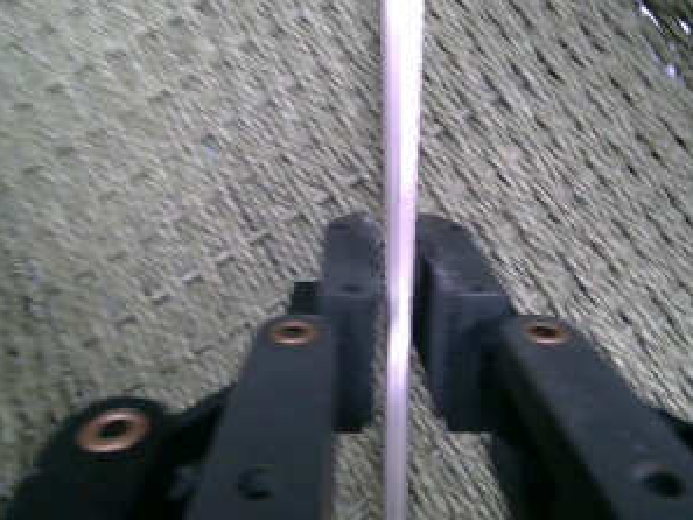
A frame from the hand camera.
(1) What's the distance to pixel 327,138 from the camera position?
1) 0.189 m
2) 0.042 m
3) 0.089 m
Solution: 1)
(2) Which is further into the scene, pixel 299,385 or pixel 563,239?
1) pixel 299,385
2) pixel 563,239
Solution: 2)
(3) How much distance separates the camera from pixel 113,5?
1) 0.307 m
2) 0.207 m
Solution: 2)
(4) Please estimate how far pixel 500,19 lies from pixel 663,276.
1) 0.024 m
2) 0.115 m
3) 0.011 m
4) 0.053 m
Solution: 2)
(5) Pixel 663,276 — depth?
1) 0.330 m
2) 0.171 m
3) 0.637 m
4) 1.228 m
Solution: 2)
